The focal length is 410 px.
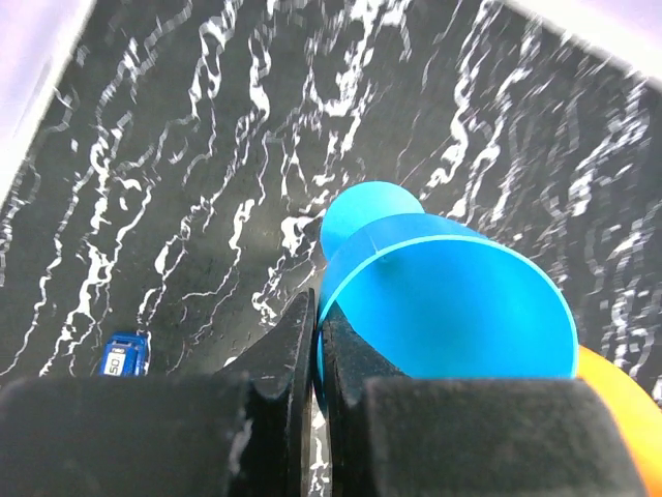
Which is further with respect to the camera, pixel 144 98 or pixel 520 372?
pixel 144 98

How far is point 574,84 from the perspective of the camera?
48.2 cm

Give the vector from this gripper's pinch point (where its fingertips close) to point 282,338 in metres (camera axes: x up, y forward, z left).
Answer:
(-0.003, -0.049, 0.008)

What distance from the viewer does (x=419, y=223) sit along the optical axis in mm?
139

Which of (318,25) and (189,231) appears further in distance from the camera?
(318,25)

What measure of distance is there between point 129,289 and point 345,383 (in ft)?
1.200

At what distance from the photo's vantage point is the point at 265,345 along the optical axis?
3.77 inches

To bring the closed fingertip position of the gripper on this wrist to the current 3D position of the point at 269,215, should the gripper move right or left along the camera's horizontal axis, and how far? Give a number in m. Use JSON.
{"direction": "left", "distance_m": 0.053}

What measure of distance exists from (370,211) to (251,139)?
0.633 feet

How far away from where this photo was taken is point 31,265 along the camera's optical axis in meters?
0.368

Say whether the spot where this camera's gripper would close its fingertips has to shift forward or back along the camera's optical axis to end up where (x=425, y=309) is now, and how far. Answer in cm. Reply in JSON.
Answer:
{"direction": "forward", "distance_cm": 3.7}

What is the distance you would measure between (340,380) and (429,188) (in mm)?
397

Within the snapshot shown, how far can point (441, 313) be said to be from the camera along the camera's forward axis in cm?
18.0

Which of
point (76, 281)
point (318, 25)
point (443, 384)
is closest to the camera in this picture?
point (443, 384)

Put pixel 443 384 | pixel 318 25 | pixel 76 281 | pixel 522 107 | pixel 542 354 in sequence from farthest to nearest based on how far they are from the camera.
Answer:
1. pixel 522 107
2. pixel 318 25
3. pixel 76 281
4. pixel 542 354
5. pixel 443 384

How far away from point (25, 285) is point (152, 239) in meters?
0.119

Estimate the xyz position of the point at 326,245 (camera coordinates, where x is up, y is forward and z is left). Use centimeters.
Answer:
(0.4, 28.3, -0.2)

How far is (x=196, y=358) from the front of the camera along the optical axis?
39.5 centimetres

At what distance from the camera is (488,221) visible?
1.497 ft

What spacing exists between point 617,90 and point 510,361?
1.675 feet

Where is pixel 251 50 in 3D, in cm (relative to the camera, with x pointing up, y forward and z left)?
(20.4, 40.9, 7.3)

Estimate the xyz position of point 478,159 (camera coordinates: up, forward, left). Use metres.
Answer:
(0.103, 0.455, -0.175)

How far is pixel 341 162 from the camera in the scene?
425 millimetres

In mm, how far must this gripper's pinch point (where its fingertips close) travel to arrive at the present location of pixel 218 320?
274

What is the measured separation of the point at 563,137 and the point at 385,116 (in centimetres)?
22.3

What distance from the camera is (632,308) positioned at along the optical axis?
0.492 meters

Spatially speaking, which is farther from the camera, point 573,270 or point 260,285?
point 573,270
